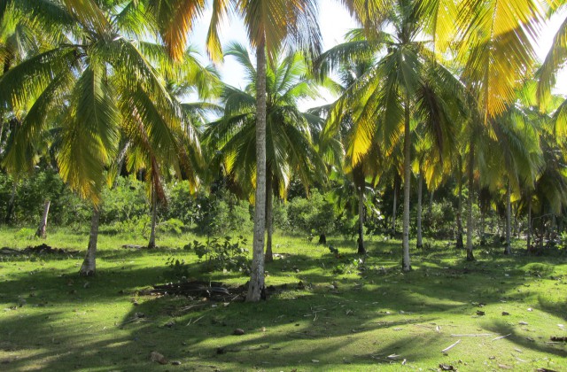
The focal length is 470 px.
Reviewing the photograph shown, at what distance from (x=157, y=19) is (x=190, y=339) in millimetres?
6038

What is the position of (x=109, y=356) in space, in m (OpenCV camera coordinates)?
(-2.23, 2.18, 6.02)

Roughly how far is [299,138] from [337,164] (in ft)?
7.62

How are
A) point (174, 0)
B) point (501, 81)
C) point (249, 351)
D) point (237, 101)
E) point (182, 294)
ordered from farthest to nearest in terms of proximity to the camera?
point (237, 101)
point (182, 294)
point (174, 0)
point (249, 351)
point (501, 81)

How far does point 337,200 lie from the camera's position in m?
26.7

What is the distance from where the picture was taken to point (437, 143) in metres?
13.8

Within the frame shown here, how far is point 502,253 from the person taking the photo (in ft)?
79.2

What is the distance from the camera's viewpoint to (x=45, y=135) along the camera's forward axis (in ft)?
57.2

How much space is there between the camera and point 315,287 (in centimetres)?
1184

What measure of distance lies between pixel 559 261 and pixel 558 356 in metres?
16.4

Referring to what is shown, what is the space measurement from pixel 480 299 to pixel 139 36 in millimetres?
10148

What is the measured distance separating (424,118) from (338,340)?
30.0ft

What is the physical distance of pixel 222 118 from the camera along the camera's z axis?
600 inches

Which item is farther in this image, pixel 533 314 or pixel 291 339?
pixel 533 314

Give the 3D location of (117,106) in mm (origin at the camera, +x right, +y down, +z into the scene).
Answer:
(-3603, -1720, 10211)

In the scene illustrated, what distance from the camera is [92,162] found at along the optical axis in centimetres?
866

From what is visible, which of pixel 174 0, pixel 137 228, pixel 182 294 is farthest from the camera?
pixel 137 228

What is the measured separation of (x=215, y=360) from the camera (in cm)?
602

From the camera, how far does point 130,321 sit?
317 inches

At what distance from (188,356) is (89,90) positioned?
5.51 metres

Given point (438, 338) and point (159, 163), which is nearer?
point (438, 338)

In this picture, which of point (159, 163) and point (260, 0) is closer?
point (260, 0)

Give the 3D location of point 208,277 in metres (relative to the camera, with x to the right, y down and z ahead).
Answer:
(-2.03, 2.48, 12.75)
